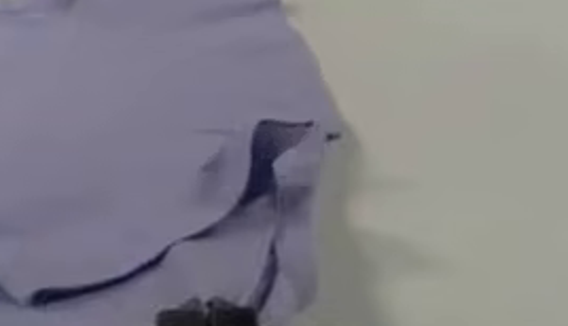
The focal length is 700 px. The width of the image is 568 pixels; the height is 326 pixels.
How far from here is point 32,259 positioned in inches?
11.77

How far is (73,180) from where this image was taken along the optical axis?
1.133 feet

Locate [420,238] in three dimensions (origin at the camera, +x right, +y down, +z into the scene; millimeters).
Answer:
(64, 36, 337)

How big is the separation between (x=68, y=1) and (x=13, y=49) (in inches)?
2.85

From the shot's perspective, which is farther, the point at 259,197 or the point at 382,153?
the point at 382,153

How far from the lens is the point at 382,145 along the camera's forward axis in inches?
15.45

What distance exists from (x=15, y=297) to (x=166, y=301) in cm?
6.2

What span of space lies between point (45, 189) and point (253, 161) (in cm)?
10.4

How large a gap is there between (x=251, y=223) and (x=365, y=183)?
0.073 m

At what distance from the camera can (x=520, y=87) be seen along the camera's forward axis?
44.6 cm

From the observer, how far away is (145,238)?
0.313 meters

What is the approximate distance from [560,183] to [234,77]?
19.1cm

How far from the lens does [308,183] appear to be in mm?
343

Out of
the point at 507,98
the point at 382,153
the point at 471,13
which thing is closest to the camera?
the point at 382,153

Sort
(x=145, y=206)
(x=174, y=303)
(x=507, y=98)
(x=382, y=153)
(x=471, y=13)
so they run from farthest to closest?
(x=471, y=13)
(x=507, y=98)
(x=382, y=153)
(x=145, y=206)
(x=174, y=303)

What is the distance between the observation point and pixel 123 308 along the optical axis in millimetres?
283

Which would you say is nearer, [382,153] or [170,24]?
[382,153]

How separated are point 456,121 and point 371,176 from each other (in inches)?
2.93

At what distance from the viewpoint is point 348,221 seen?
0.343m

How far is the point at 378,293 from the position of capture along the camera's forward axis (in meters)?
0.308

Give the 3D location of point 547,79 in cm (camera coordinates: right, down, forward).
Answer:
(16.2, -5.1, 45.5)

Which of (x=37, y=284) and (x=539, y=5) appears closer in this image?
(x=37, y=284)

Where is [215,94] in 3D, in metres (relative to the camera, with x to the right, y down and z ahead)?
(-0.041, -0.040, 0.412)
